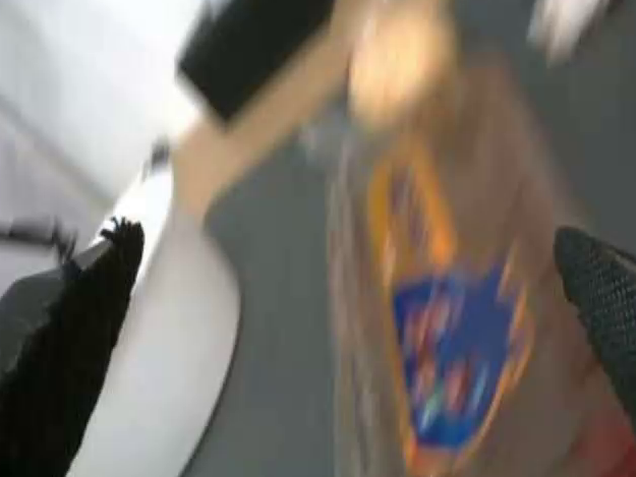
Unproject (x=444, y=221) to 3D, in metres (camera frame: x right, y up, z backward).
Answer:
(0.071, 0.008, -0.280)

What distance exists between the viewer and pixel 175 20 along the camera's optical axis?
0.760 meters

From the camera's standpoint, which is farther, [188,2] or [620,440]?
[188,2]

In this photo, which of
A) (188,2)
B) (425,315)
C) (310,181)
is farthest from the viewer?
(188,2)

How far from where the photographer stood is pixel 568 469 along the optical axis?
0.580 ft

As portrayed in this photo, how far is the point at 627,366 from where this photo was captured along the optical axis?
0.098m

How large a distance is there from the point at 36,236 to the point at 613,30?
0.847m

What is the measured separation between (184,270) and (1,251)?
3.132 ft

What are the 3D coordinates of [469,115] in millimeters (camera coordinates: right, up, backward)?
(94, 58, -308)

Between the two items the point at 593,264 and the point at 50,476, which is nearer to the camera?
the point at 50,476

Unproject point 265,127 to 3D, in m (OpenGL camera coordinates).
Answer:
(-0.063, 0.098, -0.583)

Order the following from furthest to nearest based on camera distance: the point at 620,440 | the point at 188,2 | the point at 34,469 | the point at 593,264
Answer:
the point at 188,2 → the point at 620,440 → the point at 593,264 → the point at 34,469

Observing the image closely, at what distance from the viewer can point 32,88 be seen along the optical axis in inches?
34.33

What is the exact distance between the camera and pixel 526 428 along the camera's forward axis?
194mm

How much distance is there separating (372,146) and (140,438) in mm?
222

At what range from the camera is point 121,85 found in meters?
0.842

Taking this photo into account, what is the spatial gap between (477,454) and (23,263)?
1137 mm

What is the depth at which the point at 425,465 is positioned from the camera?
0.719ft

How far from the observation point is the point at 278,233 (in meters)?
0.423

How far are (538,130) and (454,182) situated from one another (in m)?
0.050

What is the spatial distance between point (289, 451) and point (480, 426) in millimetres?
121

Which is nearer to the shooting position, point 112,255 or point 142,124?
point 112,255

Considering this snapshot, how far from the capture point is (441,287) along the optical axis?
260 mm
